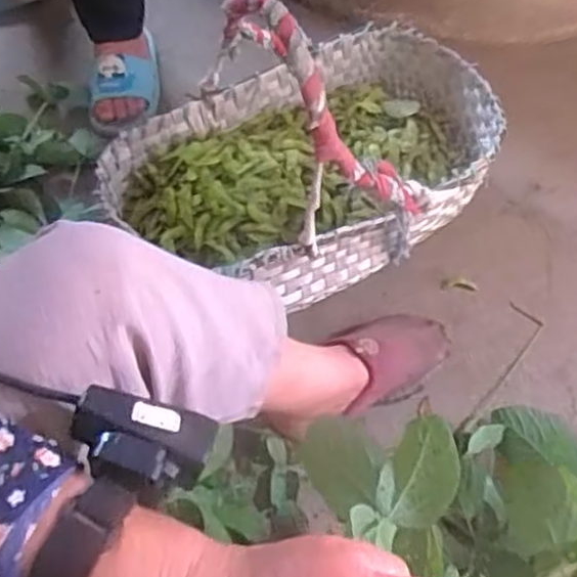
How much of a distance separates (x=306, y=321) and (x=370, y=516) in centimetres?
48.4

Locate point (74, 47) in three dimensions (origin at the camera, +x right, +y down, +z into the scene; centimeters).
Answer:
(-38.3, -43.0, 123.5)

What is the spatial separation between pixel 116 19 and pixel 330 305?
581mm

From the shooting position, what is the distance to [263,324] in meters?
0.573

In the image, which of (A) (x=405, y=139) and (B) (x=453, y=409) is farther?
(A) (x=405, y=139)

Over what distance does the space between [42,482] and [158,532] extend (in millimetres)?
57

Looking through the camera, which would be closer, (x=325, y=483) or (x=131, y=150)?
(x=325, y=483)

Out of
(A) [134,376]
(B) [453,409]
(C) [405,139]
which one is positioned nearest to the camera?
(A) [134,376]

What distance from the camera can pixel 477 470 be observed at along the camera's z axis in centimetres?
51.8

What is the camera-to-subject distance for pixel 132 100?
1048mm

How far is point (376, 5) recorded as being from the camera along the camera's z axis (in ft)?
3.799

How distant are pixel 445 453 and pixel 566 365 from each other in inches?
20.11

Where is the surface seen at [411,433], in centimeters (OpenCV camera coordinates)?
(6.7, 7.6, 41.1)

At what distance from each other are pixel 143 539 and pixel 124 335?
4.05 inches

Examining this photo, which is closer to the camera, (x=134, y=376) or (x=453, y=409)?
(x=134, y=376)

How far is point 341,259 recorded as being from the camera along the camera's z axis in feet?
2.685

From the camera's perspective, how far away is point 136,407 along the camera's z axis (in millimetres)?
377

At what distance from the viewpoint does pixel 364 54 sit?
3.086 ft

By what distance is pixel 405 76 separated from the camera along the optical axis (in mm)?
975

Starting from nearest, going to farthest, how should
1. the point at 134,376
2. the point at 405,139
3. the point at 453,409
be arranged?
the point at 134,376
the point at 453,409
the point at 405,139

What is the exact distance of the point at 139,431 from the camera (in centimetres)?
36.9

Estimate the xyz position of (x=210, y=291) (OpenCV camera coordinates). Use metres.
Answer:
(-0.054, -0.001, 0.508)

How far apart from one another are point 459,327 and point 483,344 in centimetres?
3.3
